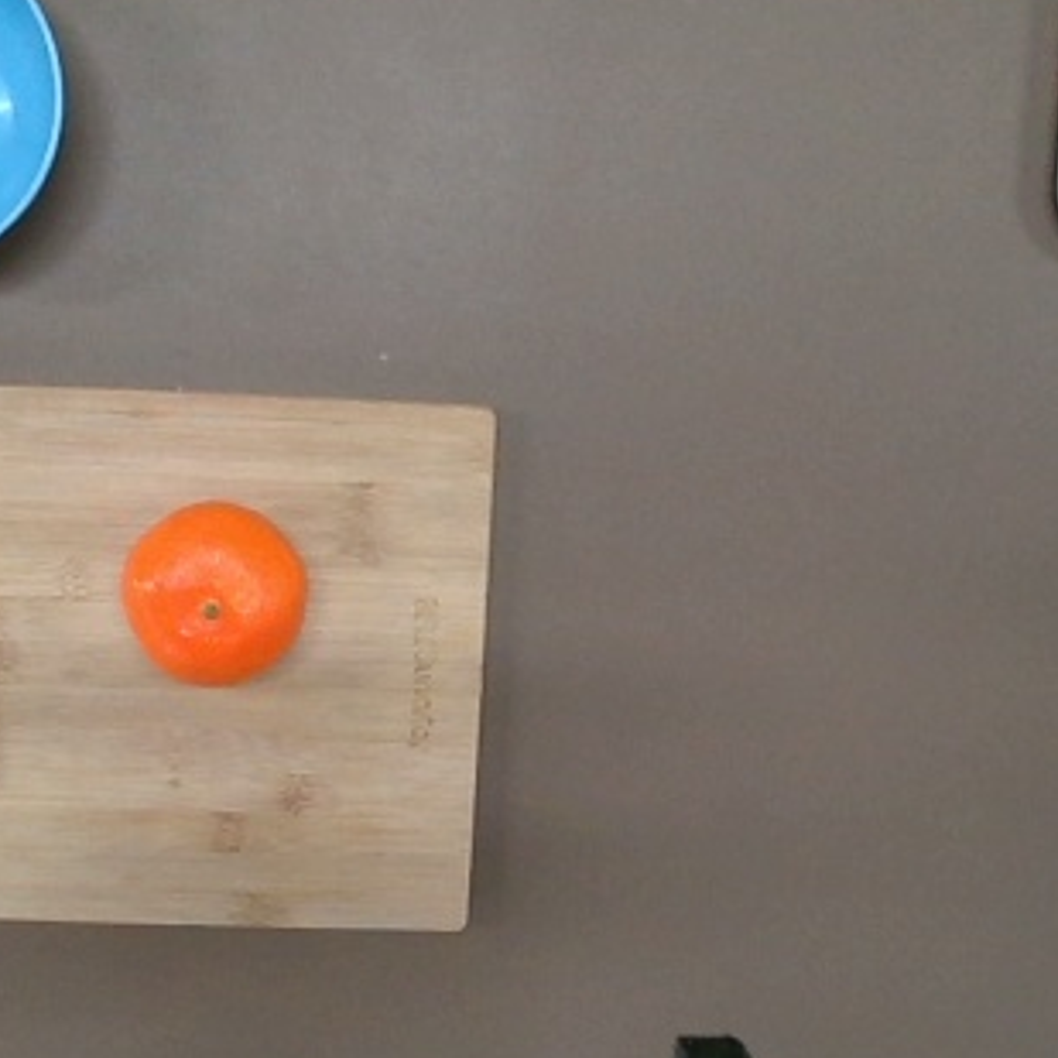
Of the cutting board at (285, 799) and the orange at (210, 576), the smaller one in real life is the orange.
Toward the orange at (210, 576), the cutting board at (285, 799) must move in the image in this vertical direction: up.
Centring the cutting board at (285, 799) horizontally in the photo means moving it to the right.
